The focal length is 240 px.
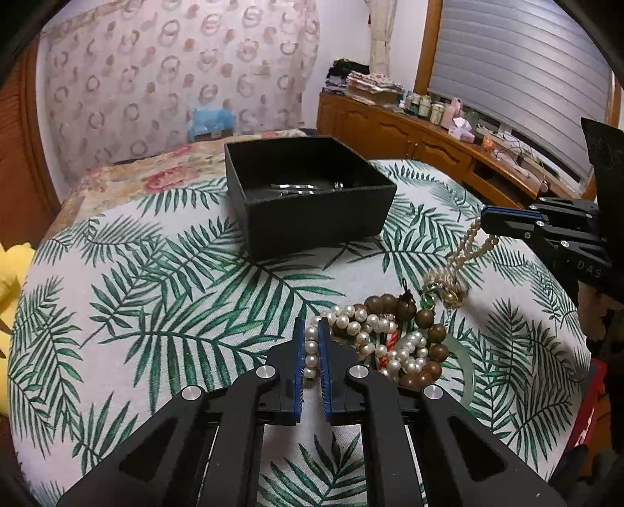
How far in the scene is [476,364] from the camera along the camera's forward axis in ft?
0.47

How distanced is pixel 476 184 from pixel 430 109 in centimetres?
77.2

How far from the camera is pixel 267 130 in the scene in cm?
181.0

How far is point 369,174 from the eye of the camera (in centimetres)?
21.7

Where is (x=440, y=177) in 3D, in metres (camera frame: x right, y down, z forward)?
(0.235, -0.162, 0.374)

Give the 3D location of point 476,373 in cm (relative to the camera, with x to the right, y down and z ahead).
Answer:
(12.5, 8.2, 13.6)

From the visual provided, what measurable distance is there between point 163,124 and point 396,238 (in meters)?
1.98

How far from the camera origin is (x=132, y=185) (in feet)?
2.65

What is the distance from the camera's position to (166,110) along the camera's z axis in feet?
4.26

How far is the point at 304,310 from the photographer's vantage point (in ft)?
0.53

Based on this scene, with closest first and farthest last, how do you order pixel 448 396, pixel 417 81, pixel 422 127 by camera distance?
pixel 448 396 → pixel 422 127 → pixel 417 81

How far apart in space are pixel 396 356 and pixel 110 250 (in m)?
0.26

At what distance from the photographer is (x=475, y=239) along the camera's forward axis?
0.831 ft

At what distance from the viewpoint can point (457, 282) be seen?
0.637 ft

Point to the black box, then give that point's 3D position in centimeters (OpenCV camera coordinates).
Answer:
[312, 218], at (0.1, -3.4, 17.6)

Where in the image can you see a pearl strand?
(311, 351)

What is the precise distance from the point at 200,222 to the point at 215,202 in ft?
0.12

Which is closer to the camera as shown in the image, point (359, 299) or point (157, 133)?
point (359, 299)

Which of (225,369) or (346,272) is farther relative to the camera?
(346,272)
